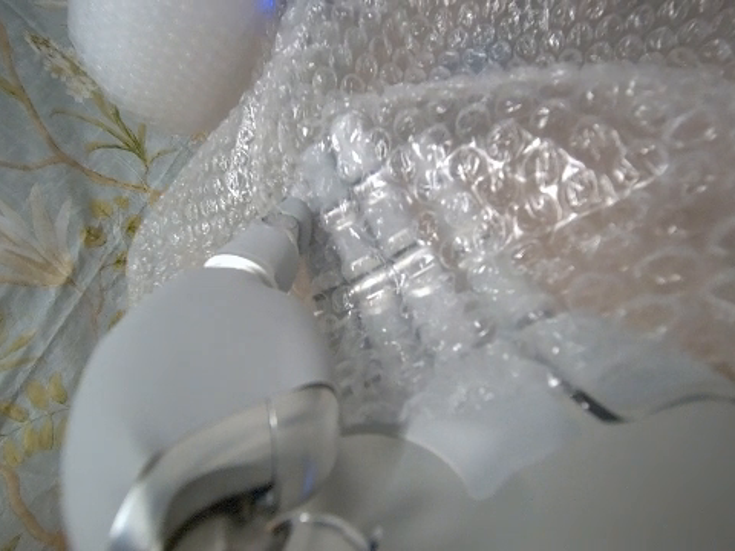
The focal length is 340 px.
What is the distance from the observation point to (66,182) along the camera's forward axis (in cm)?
42.1

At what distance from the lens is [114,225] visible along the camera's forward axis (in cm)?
45.1

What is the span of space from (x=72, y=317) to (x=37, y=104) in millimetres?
247

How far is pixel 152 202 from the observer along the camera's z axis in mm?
496

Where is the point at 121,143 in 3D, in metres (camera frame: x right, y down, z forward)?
(-0.349, -0.172, 0.487)

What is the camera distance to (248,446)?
0.049 meters

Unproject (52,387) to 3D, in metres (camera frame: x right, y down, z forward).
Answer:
(-0.337, 0.111, 0.361)

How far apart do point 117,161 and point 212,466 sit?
56.5 centimetres

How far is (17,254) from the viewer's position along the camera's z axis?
0.365m

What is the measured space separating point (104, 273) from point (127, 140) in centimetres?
18.9

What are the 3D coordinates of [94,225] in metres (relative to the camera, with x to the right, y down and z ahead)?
(-0.347, -0.057, 0.432)

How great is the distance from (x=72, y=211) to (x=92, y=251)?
4.9 centimetres

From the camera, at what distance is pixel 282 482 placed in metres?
0.050

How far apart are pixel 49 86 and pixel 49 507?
456 mm

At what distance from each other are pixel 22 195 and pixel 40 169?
1.53 inches

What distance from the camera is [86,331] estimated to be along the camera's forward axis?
0.398m

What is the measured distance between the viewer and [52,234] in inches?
15.54

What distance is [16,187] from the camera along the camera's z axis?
14.95 inches

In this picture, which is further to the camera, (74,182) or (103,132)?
(103,132)
